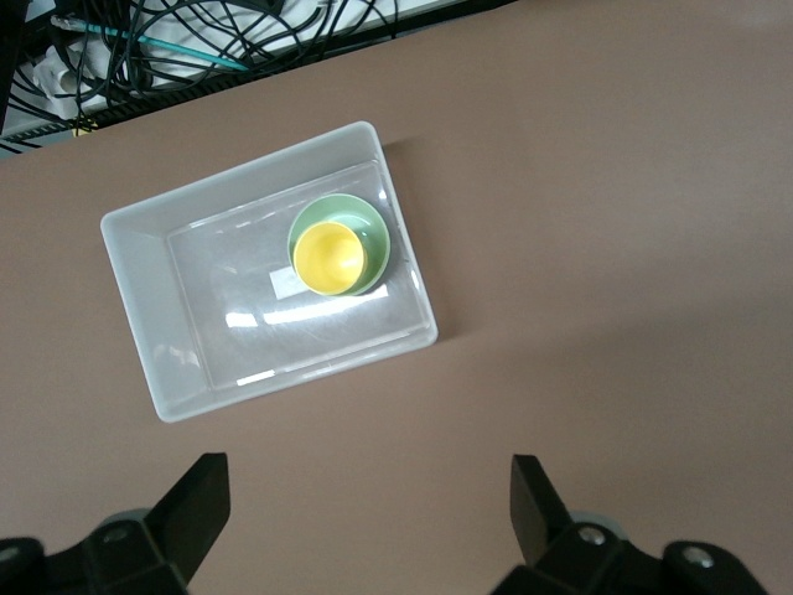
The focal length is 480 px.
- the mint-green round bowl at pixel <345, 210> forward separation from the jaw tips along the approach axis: 16.1 inches
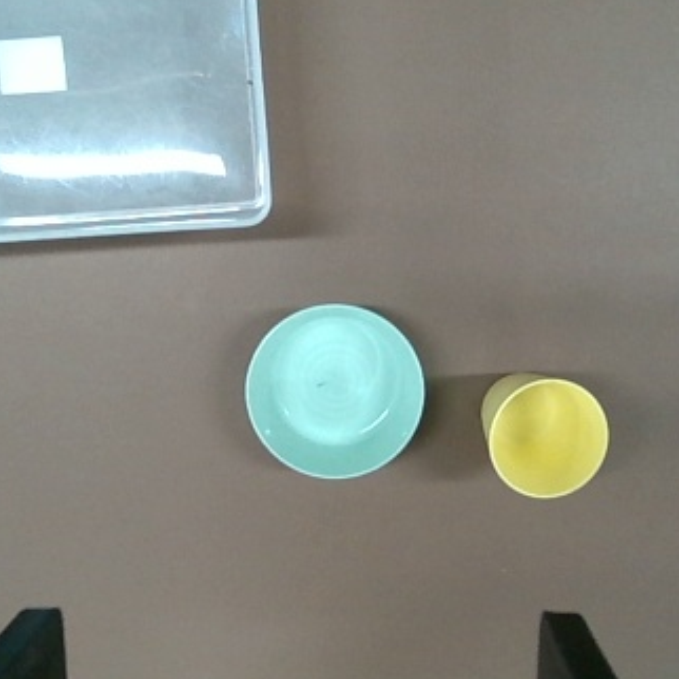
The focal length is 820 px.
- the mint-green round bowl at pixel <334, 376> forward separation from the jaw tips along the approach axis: 16.7 inches
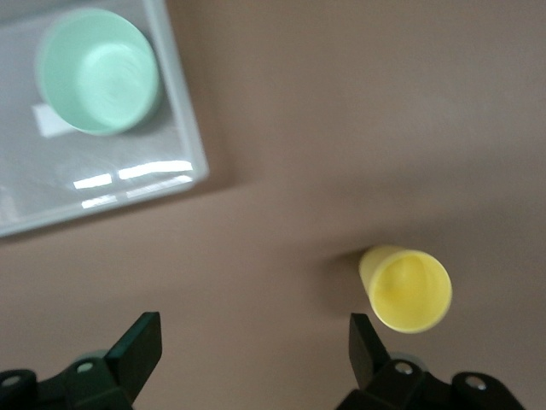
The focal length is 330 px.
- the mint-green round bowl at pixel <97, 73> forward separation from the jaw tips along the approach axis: 8.8 inches
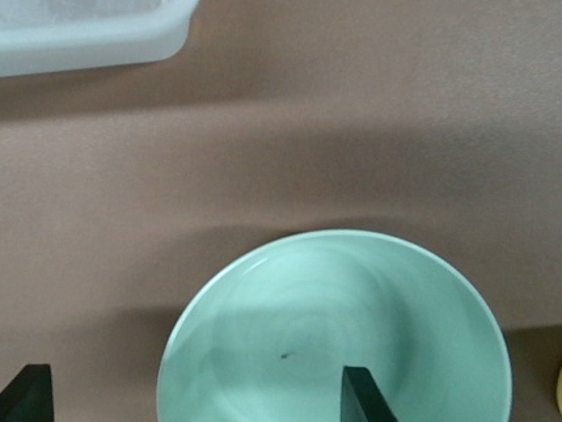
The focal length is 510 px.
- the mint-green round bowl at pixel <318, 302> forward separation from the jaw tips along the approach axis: 1.8 inches
